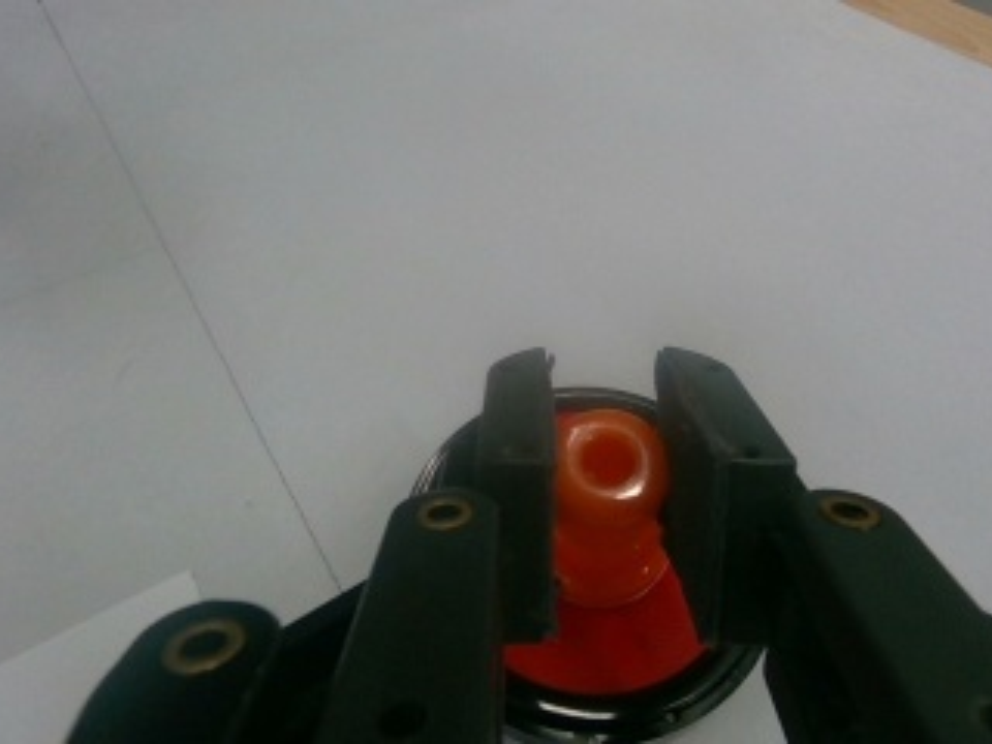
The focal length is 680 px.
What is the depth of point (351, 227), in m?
0.197
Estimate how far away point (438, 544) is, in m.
0.065
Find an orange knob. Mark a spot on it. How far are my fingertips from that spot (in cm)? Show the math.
Where the fingertips would meet: at (597, 410), depth: about 11.2 cm
Orange knob: at (612, 472), depth: about 9.3 cm
Ahead = object depth - fingertip depth = 9.3 - 11.2 = -1.9 cm
Right of the fingertips: about 0.1 cm
Down from the fingertips: about 0.7 cm
Distance = sqrt(ahead^2 + right^2 + down^2) = sqrt((-1.9)^2 + 0.1^2 + 0.7^2) = 2.0 cm
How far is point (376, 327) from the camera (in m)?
0.172
